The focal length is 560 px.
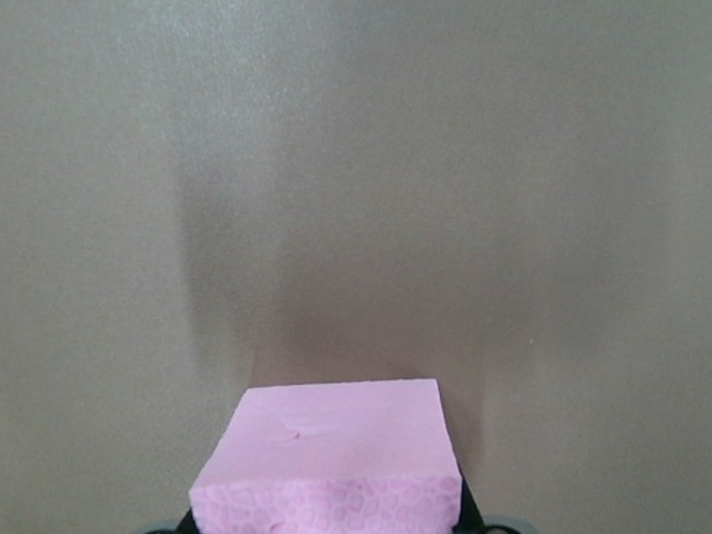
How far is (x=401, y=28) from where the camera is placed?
0.528ft

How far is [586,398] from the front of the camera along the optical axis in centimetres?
17.5

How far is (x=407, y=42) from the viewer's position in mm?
161

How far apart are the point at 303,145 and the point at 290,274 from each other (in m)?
0.038

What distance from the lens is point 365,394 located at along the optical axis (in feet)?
0.544

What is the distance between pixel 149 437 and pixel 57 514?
4.0 cm

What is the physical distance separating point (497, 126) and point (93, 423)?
0.154m

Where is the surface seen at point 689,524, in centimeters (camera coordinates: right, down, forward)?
(11.2, 8.7, 18.0)

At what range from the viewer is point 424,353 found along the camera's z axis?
174 millimetres

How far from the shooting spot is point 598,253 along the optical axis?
168 mm

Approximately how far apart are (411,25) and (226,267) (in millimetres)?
89

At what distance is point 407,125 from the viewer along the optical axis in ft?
0.539

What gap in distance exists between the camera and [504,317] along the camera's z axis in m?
0.172

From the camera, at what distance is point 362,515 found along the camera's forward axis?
0.382ft

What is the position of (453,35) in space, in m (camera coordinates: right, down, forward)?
(0.028, -0.066, 0.161)

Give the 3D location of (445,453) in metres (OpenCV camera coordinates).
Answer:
(0.020, 0.042, 0.125)

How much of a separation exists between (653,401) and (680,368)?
0.045 feet

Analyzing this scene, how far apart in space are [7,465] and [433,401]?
136 millimetres
